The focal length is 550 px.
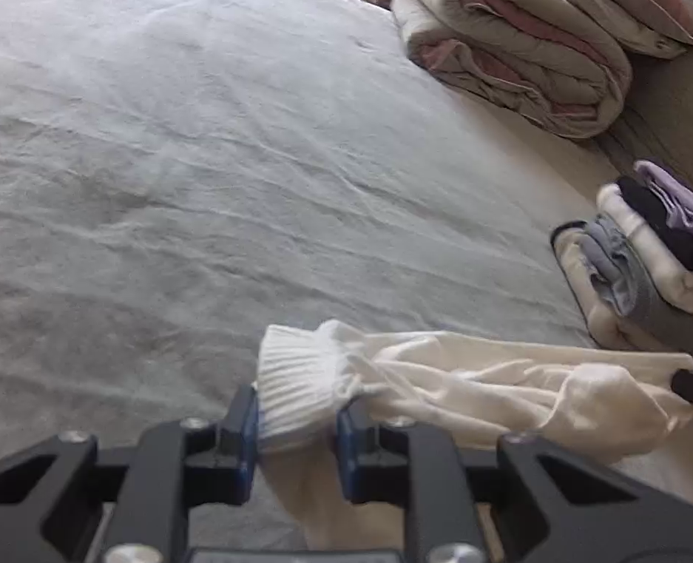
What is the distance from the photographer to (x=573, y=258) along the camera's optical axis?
1.914ft

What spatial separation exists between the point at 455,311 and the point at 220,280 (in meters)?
0.197

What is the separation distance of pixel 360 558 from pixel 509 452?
0.040 m

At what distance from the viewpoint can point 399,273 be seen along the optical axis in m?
0.451

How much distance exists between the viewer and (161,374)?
275 mm

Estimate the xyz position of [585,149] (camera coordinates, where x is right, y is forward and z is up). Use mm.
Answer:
(534, 1122, 287)

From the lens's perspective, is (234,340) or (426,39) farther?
(426,39)

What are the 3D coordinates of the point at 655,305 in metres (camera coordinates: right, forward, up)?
(0.300, 0.476, -0.024)

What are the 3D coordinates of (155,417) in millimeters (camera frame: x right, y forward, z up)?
(-93, 254, -67)

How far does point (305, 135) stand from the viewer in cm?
57.2

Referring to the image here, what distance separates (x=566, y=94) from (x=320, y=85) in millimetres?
664

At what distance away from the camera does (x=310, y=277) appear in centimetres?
39.5

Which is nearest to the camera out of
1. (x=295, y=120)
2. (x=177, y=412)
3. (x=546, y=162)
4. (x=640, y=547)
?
(x=640, y=547)

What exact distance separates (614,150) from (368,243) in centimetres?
95.7

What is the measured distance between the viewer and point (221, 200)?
414 millimetres

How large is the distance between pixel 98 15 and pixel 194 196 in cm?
40.1

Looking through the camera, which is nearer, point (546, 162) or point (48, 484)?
point (48, 484)

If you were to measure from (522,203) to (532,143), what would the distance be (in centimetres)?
32.7

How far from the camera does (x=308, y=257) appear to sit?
0.413 m

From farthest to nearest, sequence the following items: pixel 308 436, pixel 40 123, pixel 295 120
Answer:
pixel 295 120 > pixel 40 123 > pixel 308 436

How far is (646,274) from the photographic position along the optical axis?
0.488 m

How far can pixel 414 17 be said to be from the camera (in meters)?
1.114

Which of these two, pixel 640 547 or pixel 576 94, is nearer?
pixel 640 547
